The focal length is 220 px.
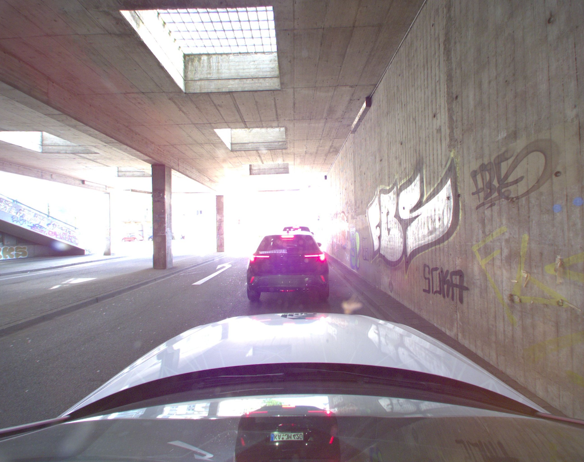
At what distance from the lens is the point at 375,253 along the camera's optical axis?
5.64 meters

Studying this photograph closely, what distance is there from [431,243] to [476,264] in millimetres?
824

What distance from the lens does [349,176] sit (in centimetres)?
807

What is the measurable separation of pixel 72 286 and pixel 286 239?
6.42m

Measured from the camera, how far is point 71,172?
38.4ft

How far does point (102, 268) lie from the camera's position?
390 inches

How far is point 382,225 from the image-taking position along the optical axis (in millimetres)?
5106

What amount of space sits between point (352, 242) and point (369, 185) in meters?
2.43

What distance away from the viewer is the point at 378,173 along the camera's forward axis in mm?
5263

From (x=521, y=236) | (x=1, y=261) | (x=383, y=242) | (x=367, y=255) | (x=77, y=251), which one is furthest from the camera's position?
(x=77, y=251)

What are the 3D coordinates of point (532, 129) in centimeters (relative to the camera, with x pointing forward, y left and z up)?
(189, -204, 85)

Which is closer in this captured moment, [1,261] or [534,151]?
[534,151]

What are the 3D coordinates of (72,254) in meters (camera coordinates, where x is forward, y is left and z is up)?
(15.46, 15.81, -1.73)

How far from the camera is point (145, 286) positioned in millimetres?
6193

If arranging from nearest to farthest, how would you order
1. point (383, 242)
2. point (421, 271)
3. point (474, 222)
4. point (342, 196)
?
point (474, 222), point (421, 271), point (383, 242), point (342, 196)

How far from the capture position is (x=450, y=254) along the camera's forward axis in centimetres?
288

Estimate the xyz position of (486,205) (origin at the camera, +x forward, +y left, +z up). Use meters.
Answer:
(2.35, -2.04, 0.26)

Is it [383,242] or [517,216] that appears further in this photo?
[383,242]

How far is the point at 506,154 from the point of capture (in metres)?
2.11

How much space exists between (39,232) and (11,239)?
185cm

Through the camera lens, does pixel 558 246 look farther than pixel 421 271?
No

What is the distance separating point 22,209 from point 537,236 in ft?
65.5

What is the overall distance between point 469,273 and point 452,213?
2.49 feet
